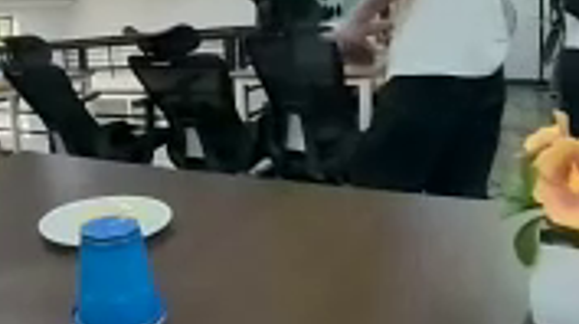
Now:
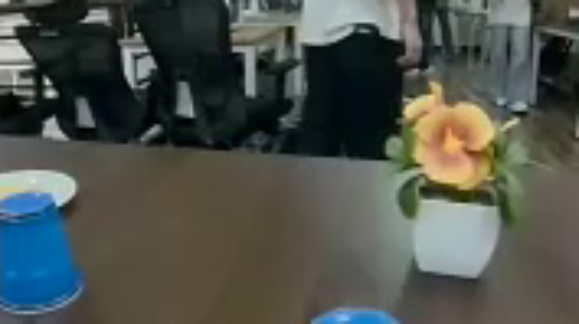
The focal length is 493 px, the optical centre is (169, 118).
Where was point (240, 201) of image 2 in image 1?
[342, 239]
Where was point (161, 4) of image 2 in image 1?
[274, 36]
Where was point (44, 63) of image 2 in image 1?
[155, 93]
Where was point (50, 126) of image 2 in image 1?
[160, 154]
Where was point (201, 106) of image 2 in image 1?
[312, 139]
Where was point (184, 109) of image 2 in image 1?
[295, 142]
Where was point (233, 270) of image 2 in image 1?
[327, 313]
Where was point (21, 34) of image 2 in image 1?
[134, 64]
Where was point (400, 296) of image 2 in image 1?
out of view
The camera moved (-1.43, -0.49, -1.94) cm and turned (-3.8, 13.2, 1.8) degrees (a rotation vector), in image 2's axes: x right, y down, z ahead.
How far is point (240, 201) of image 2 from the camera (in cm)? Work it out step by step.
Same point in image 1: (342, 239)
Lens distortion: too large to triangulate
Depth by eye ≈ 54.2 cm
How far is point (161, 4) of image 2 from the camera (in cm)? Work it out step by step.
Same point in image 1: (274, 36)
Lens distortion: small
Corrected for the turn = (274, 36) rotated by (3.8, -13.2, -1.8) degrees = (156, 3)
Disparity in x = 156 - 161 = -5 px, too small to triangulate
Depth by eye ≈ 194.8 cm
